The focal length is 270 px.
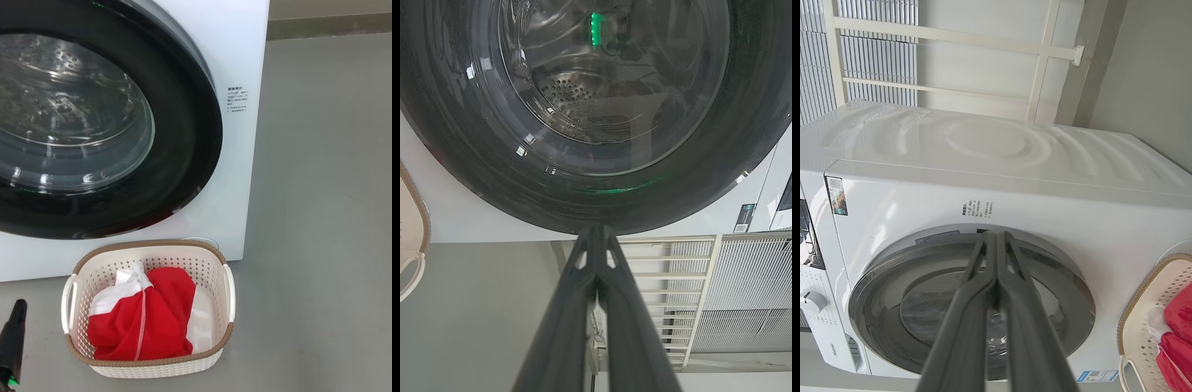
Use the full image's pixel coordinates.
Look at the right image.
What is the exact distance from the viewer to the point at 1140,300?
0.51 metres

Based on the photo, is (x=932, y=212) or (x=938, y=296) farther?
(x=938, y=296)

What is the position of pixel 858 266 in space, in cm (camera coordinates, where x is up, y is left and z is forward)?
(-12.6, 24.8, 47.0)

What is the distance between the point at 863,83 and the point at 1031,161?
0.95m

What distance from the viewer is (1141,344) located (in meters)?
0.54

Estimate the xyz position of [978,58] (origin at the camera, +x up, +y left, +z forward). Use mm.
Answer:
(556, 74, 1075)

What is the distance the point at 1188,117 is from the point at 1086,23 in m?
0.65

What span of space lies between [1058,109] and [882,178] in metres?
0.99

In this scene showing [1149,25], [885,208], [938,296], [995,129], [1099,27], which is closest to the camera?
[885,208]

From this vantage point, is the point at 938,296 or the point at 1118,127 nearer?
the point at 938,296

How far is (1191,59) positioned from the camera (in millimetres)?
608

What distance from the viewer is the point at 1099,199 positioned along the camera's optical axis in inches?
16.24

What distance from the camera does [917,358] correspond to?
0.58 metres

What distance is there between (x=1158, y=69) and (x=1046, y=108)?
528 mm

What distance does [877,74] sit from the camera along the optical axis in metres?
1.09

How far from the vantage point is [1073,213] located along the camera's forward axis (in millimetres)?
418

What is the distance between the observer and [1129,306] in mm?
524
